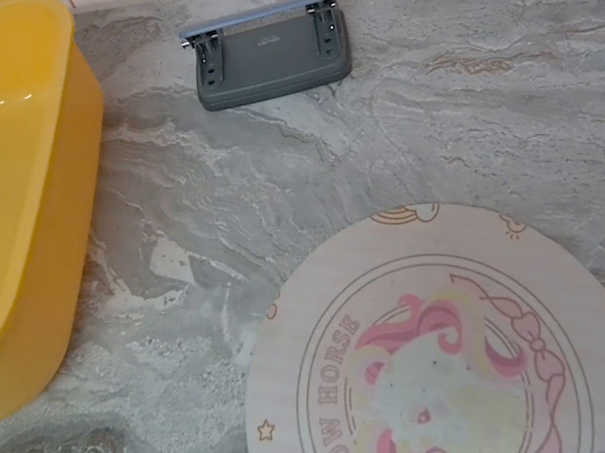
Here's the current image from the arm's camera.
[request] Turning the picture 90 degrees clockwise into portrait, which half would hold the Rainbow Horse coaster near x=460, y=417, the bottom or top?
[1] bottom [2] top
[reply] 1
[request] If someone accidentally deleted half the image and the part of the Rainbow Horse coaster near x=460, y=417 survived, which half went, right or left?
[1] right [2] left
[reply] 2
